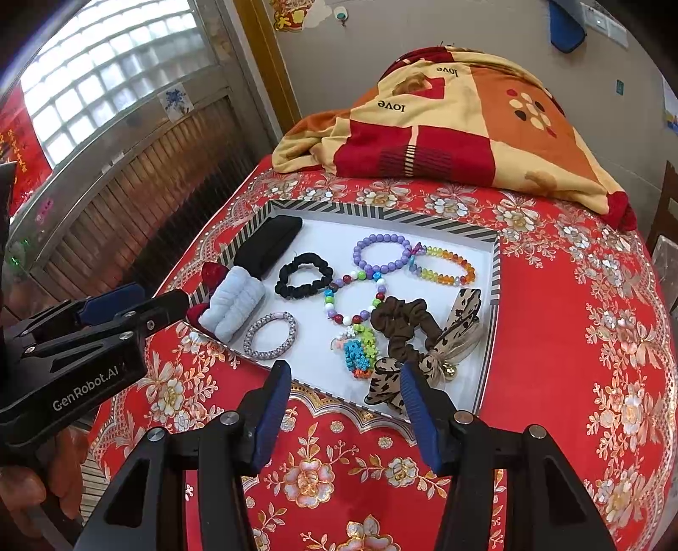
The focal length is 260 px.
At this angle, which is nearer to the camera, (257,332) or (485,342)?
(485,342)

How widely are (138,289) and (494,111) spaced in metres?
0.611

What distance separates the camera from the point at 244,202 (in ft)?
1.516

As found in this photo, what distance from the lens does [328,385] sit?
0.237 m

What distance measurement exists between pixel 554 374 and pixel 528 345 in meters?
0.043

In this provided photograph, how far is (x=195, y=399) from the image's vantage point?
253 mm

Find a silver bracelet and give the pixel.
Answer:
(269,336)

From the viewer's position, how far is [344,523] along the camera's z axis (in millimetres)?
162

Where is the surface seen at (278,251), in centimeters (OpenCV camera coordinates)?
(-8.3, -6.5, 33.3)

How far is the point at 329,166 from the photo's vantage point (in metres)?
0.434

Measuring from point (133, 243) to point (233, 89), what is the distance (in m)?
0.481

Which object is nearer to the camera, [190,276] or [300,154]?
[190,276]

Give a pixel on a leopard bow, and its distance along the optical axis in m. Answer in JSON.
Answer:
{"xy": [449, 348], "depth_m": 0.214}

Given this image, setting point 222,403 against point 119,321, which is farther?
point 222,403

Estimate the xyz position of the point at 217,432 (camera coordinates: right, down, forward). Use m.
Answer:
(-0.039, 0.041, 0.068)

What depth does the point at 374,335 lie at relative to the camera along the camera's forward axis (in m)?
0.258

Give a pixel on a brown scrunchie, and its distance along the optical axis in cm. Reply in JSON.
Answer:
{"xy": [401, 324], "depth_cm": 23.4}

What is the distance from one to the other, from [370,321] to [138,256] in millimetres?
488

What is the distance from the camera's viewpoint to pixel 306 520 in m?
0.168

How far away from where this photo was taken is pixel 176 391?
0.263 m
